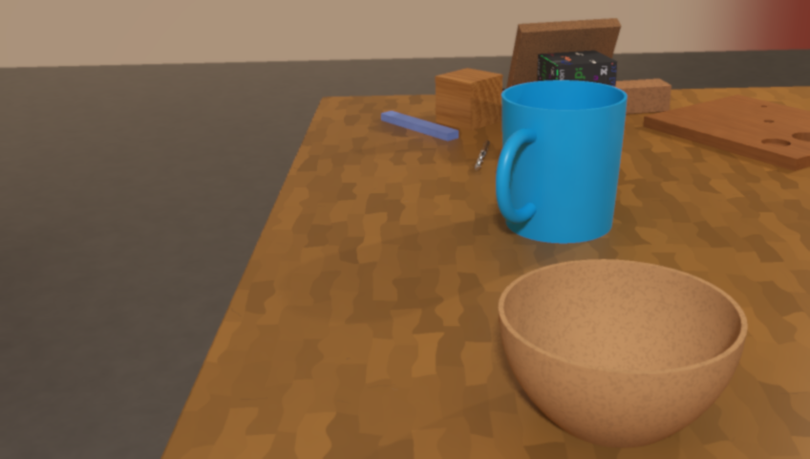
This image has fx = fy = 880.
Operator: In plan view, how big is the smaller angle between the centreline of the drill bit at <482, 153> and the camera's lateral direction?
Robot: 79 degrees.
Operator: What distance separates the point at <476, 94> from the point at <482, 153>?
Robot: 10.7 cm.
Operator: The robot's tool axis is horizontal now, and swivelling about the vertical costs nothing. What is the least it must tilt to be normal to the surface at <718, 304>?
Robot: 4 degrees.
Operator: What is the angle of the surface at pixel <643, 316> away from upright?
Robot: 23 degrees.
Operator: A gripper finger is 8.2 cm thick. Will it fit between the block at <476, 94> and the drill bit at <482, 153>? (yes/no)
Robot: No.
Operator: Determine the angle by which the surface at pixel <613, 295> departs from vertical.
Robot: 16 degrees.
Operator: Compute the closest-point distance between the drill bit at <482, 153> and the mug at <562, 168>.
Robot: 9.6 cm.
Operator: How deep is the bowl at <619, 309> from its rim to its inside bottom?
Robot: 5.7 cm.
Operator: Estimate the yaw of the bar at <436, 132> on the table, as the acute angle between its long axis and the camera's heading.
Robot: 39 degrees.
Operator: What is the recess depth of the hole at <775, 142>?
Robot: 0.4 cm.
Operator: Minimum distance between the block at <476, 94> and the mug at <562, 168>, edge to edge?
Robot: 22.3 cm.
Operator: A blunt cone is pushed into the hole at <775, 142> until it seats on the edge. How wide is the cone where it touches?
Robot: 2.6 cm.
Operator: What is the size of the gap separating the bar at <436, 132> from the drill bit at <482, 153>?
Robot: 3.8 cm.
